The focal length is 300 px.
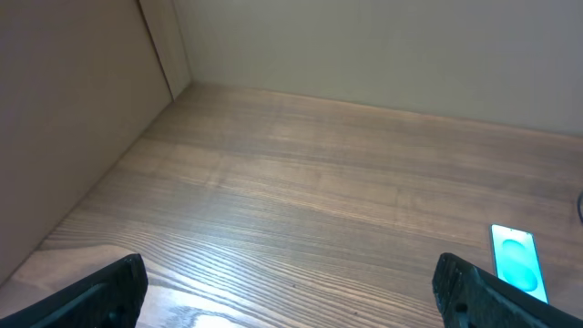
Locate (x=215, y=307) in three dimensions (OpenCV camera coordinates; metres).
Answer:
(-0.121, 0.225, 0.463)

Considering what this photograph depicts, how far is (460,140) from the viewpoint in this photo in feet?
2.358

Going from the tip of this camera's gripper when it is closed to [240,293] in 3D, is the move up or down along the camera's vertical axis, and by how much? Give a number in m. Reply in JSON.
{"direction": "down", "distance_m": 0.176}

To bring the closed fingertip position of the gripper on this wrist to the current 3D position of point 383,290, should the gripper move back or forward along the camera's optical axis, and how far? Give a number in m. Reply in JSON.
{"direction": "forward", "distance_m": 0.382}

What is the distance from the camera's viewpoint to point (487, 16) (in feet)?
1.993

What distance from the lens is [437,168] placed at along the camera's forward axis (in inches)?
25.94

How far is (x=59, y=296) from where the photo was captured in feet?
0.210

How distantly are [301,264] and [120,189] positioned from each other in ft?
1.373

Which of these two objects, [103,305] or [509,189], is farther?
[509,189]

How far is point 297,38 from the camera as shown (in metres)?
0.751

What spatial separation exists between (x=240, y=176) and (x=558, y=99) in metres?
0.763

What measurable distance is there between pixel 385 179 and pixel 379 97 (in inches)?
10.85

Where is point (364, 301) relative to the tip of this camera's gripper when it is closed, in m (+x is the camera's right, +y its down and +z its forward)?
(0.116, 0.183, 0.371)

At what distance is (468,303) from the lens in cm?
7.9

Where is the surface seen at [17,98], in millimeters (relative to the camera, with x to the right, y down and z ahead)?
(-444, -106, 473)

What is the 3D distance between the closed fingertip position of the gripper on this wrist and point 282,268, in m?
0.435

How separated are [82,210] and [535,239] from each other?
34.40 inches

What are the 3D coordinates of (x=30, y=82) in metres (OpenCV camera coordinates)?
(-0.436, -0.137, 0.487)

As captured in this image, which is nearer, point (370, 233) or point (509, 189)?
point (370, 233)

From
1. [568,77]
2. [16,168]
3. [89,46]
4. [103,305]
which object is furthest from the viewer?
[568,77]

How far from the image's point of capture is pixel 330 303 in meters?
0.465

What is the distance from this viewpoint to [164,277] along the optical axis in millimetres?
497

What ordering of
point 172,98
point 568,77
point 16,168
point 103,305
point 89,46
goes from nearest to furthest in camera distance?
1. point 103,305
2. point 16,168
3. point 89,46
4. point 568,77
5. point 172,98

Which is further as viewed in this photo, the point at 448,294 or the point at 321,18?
the point at 321,18

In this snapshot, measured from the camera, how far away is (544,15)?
58.1 centimetres

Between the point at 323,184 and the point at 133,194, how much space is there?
1.325 feet

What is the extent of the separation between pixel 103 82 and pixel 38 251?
35.2 cm
